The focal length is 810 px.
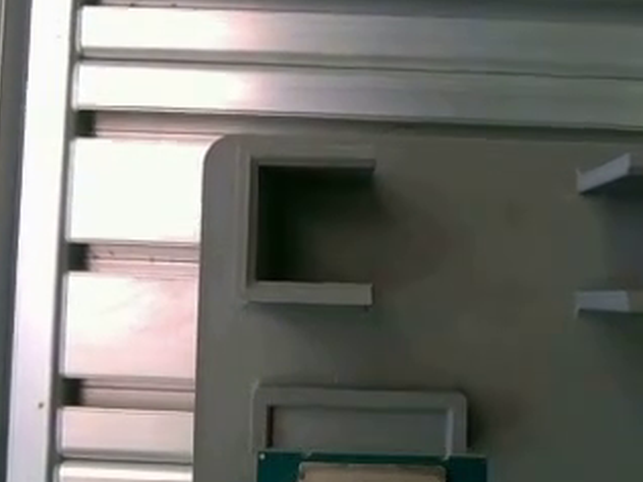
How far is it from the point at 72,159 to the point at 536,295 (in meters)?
0.14

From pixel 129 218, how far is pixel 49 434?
0.07 meters

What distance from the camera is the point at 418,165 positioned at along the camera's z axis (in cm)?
23.3

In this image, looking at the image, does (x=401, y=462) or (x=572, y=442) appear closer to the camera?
(x=401, y=462)

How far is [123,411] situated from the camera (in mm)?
237

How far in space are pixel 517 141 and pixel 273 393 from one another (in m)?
0.10

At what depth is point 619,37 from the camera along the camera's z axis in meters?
0.24

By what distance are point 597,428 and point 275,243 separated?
0.346 ft

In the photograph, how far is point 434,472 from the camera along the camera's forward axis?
0.17m

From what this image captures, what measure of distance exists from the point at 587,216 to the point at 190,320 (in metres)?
0.12

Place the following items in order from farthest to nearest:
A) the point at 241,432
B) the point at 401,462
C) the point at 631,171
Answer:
1. the point at 241,432
2. the point at 631,171
3. the point at 401,462

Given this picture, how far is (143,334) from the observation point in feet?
0.78

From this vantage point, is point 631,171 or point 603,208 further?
point 603,208

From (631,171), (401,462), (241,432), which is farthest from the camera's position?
(241,432)

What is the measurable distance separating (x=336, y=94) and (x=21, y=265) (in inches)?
4.20

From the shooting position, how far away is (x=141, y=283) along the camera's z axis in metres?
0.24

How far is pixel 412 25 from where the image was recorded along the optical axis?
242 millimetres

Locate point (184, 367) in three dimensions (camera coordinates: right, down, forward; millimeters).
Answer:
(-40, 37, 237)

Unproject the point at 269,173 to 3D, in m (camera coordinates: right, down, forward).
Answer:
(-0.013, -0.017, 0.208)

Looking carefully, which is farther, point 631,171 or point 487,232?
point 487,232

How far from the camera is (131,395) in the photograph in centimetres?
23.9

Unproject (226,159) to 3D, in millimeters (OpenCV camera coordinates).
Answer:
(-27, -23, 234)

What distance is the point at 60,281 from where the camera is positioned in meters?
0.24
